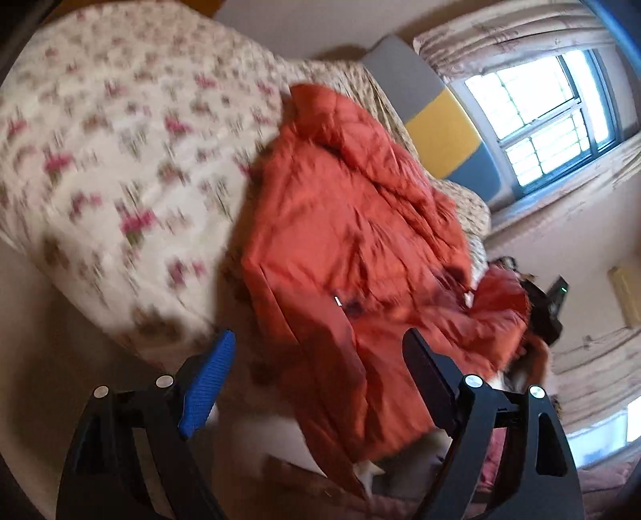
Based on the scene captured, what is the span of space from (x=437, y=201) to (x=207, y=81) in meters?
0.455

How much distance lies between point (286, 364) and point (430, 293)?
0.229 metres

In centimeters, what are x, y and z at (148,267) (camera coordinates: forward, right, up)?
(12.2, -10.3, 0.0)

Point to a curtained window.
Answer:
[549, 120]

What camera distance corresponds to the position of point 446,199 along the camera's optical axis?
0.464 m

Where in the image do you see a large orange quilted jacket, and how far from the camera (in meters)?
(353, 240), 0.226 meters

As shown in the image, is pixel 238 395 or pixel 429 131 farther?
pixel 429 131

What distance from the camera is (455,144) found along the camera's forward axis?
1.036 metres

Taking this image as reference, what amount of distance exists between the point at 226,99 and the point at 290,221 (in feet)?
0.656

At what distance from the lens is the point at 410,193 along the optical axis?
0.348 metres

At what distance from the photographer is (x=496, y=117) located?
1196 millimetres

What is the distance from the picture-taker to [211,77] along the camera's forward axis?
231 millimetres

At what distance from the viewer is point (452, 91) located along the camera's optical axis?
3.460 feet

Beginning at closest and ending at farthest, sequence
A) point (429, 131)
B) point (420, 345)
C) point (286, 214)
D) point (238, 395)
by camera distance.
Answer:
point (420, 345), point (238, 395), point (286, 214), point (429, 131)

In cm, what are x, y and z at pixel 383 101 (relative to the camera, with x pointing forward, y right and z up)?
(90.1, 28.4, 74.6)

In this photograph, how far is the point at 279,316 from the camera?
14.0cm

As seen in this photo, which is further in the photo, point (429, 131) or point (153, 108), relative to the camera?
point (429, 131)

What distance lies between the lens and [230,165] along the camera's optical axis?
19.5cm

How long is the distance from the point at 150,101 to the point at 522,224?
2.031 metres
